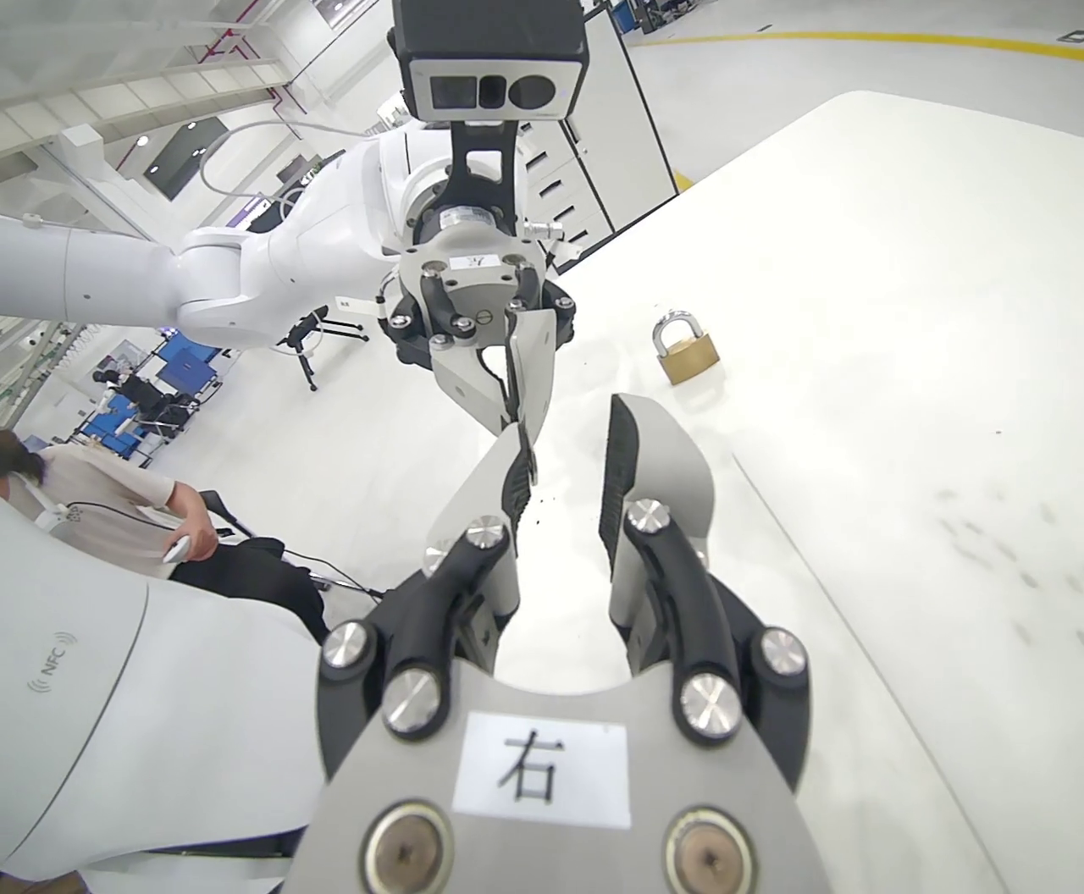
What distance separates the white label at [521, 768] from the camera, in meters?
It's about 0.052 meters away.
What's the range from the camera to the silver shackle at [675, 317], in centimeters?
Roughly 33.6 centimeters.
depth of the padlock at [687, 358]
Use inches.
Somewhere near 13.0 inches.
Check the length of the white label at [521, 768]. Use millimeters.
About 22 millimeters.
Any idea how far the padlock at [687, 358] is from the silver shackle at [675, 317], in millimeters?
I'd say 36 millimeters.
